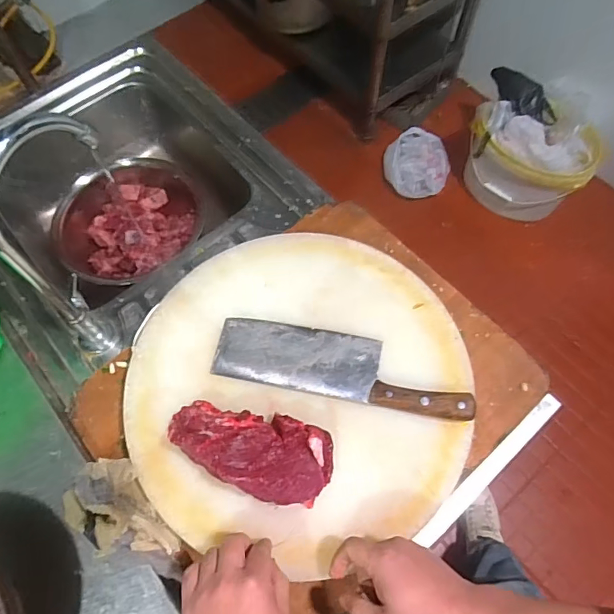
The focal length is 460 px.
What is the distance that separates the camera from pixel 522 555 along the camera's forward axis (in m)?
1.326

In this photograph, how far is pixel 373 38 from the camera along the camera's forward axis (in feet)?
5.256

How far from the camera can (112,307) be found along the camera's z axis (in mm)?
706

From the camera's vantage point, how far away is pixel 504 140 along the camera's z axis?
4.919 ft

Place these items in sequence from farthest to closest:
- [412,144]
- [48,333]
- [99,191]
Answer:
[412,144] → [99,191] → [48,333]

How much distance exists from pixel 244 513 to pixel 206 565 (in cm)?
8.4

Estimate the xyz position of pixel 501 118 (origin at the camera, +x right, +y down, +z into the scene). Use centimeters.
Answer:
(63.3, -61.6, 150.2)

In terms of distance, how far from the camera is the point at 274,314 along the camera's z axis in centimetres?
59.9

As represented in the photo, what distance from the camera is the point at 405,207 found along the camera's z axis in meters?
1.816

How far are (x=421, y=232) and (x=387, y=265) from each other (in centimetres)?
130.2

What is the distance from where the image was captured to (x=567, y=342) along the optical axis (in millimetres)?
1673

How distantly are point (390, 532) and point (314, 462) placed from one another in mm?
111

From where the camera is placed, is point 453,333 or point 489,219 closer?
point 453,333

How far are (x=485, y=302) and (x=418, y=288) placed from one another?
1402 millimetres

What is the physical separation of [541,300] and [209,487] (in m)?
1.534

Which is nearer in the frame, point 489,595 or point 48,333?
point 489,595

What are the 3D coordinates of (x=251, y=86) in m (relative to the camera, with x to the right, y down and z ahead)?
(-0.256, -1.011, 2.113)

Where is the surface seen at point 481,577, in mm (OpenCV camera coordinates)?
(378, 588, 1000)

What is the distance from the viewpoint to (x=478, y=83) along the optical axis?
2.260 metres

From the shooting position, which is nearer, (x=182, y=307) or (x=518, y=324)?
(x=182, y=307)

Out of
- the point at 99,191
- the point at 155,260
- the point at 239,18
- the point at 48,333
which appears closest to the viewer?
the point at 48,333

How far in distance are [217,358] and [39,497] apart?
0.256 meters

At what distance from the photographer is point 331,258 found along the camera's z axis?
630mm
